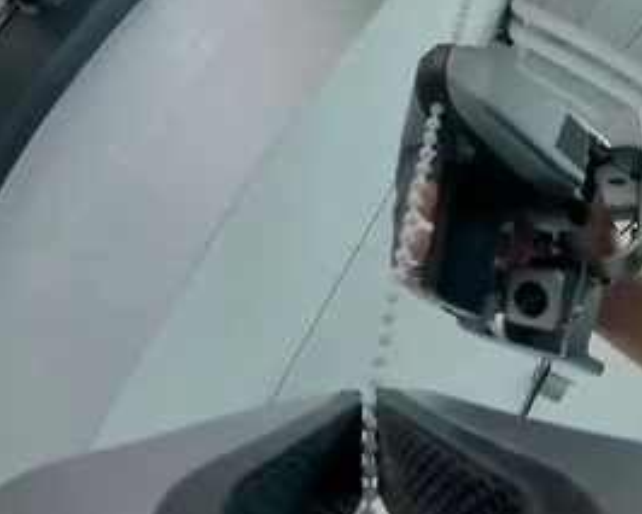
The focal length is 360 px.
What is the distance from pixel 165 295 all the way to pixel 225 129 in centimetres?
13.0

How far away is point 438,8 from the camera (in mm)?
400

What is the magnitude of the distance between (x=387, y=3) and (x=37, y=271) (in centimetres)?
37.9

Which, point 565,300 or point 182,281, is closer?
point 565,300

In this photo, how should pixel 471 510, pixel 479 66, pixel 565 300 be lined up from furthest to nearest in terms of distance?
pixel 565 300, pixel 479 66, pixel 471 510

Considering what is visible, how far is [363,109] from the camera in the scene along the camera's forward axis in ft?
1.28

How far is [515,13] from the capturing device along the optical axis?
1443 millimetres

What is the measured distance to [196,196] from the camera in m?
0.26

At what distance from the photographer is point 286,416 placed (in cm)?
9.5

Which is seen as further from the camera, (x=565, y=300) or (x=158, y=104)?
(x=158, y=104)

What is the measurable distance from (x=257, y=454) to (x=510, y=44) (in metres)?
2.48

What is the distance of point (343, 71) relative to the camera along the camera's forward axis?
283mm

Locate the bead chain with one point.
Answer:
(382, 341)

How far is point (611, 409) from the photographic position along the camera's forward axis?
5.190 feet

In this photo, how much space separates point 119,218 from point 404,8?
0.32 m

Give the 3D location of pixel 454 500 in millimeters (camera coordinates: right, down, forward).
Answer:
(29, 58, 74)

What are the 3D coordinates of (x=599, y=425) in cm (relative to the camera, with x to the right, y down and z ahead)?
(148.3, 97.9, 158.6)

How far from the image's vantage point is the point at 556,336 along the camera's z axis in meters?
0.16
